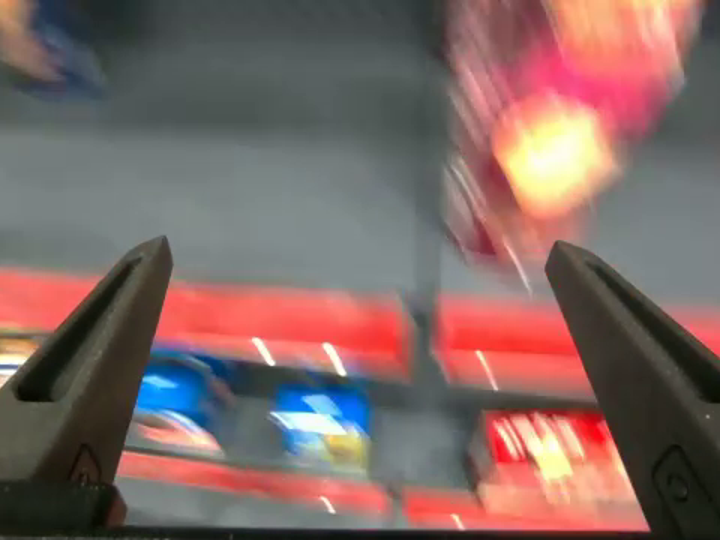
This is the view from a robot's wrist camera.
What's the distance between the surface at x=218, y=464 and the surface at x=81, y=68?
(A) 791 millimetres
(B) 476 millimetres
B
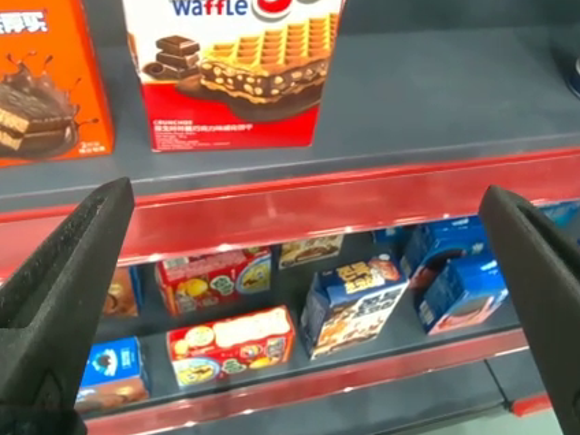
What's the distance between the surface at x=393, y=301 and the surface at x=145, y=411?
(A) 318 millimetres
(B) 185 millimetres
A
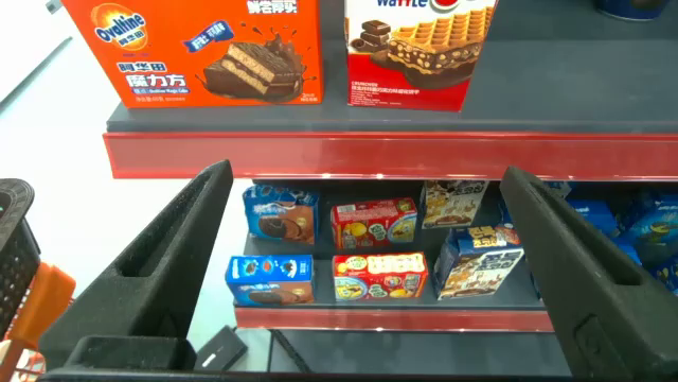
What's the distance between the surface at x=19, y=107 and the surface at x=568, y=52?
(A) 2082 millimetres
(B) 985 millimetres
A
